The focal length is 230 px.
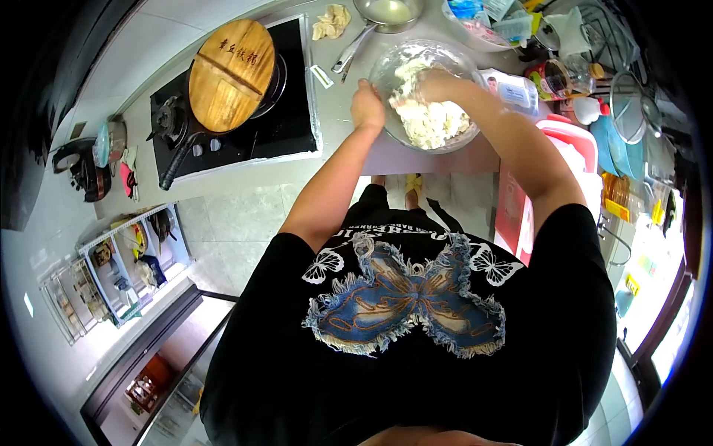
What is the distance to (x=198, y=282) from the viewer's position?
1959 millimetres

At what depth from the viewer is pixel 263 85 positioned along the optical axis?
1.359 ft

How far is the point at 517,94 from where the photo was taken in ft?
1.306

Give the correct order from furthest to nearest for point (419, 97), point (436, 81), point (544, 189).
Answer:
point (419, 97), point (436, 81), point (544, 189)

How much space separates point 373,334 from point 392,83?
1.806ft

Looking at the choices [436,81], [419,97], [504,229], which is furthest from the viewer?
[504,229]

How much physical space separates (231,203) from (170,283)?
3.187 ft

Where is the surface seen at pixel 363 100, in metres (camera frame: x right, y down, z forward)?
(0.021, -0.235, 0.405)

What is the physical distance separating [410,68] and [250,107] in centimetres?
36.6

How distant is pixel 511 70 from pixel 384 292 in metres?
0.665

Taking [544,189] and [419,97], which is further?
[419,97]

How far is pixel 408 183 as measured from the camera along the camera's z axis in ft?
4.309

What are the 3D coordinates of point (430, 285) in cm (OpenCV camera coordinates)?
(7.6, 6.4, 20.8)

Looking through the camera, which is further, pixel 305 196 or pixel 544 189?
pixel 305 196

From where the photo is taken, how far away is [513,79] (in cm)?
39.4

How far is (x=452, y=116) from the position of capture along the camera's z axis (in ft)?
1.323

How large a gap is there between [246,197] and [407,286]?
64.34 inches

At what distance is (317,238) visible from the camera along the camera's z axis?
33.7cm

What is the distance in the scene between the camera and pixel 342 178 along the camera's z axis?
14.59 inches

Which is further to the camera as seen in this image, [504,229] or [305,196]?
[504,229]

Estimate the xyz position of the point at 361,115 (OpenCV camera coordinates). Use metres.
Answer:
(0.017, -0.202, 0.410)

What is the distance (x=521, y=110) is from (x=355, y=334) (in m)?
0.609

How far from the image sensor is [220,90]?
1.432ft
